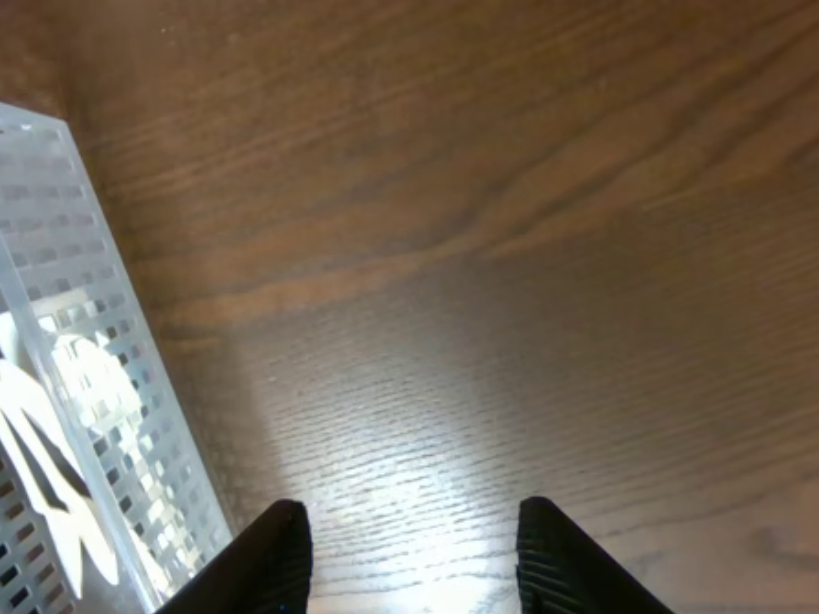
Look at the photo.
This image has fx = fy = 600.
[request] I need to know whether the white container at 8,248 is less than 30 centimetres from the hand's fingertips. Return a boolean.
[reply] True
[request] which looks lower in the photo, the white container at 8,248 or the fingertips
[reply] The fingertips
